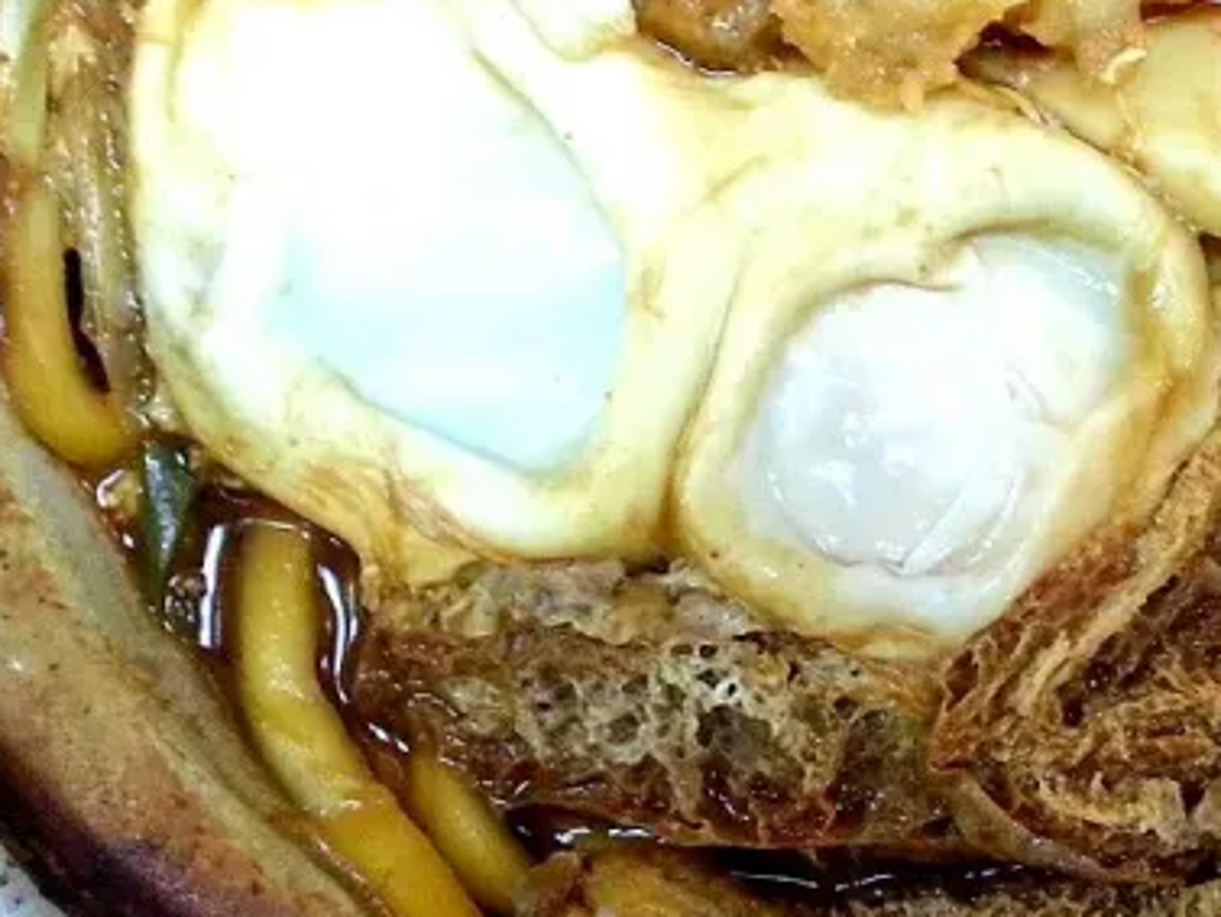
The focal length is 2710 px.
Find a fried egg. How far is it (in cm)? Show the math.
Position in the image: (636, 286)
Opposite edges: (131, 131), (1180, 452)
Apparent size = √((1180 - 131)² + (452 - 131)²) = 1097 px
Real size ≈ 10.1 cm
Distance = focal length · real size / apparent size = 2710 · 10.1 / 1097 = 25.0 cm
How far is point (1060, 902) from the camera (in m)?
0.27
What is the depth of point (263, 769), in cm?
26.6
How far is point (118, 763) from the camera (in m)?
0.25
